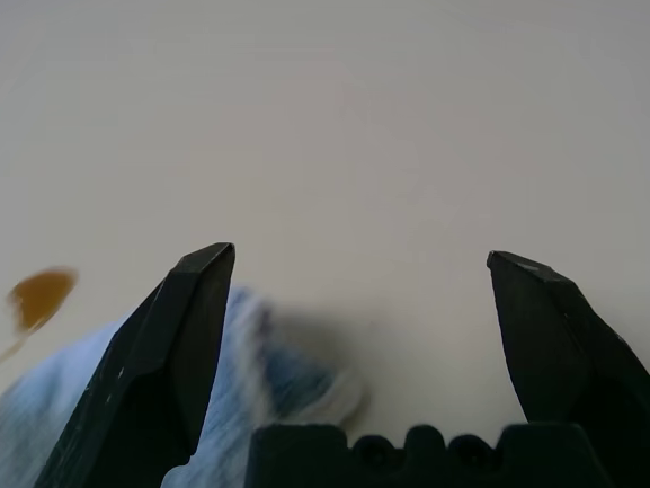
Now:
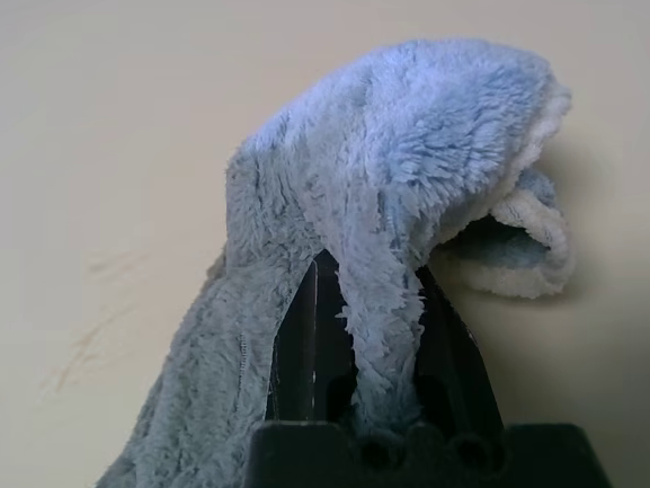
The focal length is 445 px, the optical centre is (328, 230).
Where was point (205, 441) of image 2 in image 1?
out of view
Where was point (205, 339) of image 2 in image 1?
out of view
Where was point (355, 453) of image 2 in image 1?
on the gripper
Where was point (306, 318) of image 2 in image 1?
on the gripper
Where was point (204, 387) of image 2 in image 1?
out of view
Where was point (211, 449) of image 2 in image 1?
out of view
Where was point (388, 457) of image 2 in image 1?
on the gripper
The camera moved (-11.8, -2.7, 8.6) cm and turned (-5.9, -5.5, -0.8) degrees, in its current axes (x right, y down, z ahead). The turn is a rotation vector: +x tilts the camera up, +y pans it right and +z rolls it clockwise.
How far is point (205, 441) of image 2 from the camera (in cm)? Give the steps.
Same point in image 1: out of view, so can't triangulate
Estimated depth ≈ 11.2 cm
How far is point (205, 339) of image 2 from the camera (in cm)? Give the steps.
Same point in image 1: out of view, so can't triangulate
Estimated depth ≈ 12.5 cm
